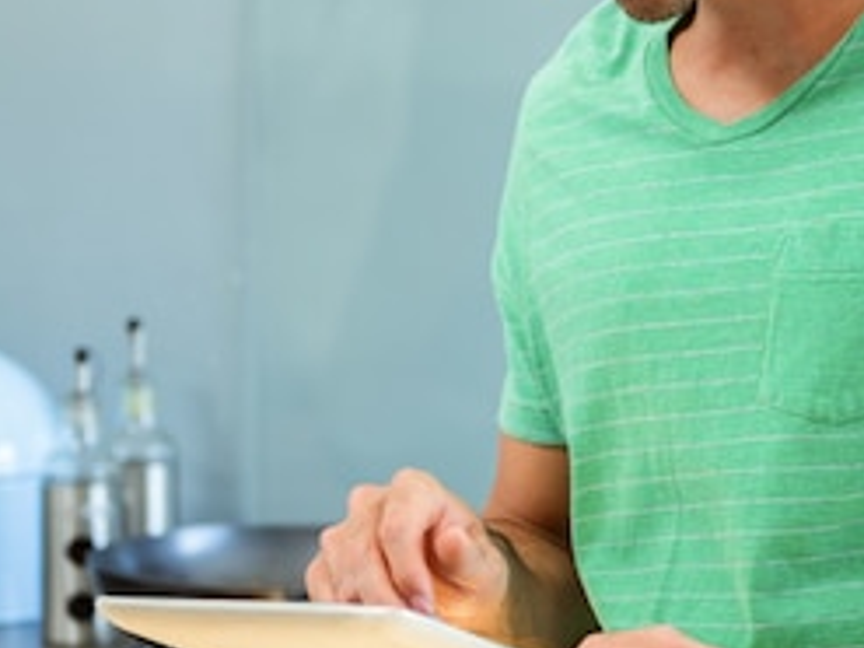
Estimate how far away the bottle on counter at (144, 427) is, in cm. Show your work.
Edges: (134, 314), (151, 538)
True size ≈ 22.0 cm
Apparent size = √((151 − 134)² + (538 − 314)²) = 225 px
Focal length ≈ 2680 px
Distance = focal length × true size ÷ apparent size = 2680 × 22.0 ÷ 225 = 262.0 cm
